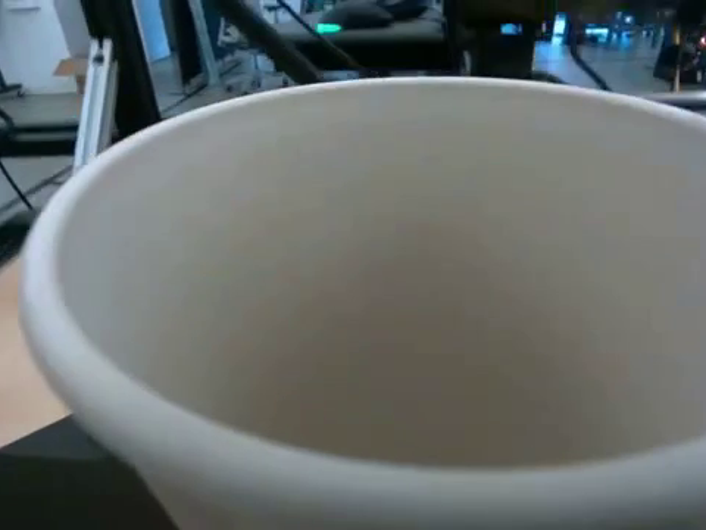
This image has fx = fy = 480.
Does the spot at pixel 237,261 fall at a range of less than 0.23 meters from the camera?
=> Yes
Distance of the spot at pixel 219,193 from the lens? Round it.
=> Roughly 9 centimeters.
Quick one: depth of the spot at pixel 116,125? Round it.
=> Somewhere near 45 centimeters.
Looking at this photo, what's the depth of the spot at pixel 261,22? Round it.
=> Roughly 42 centimeters.
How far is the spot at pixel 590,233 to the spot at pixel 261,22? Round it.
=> Just about 41 centimeters.
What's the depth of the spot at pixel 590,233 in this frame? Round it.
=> About 9 centimeters.
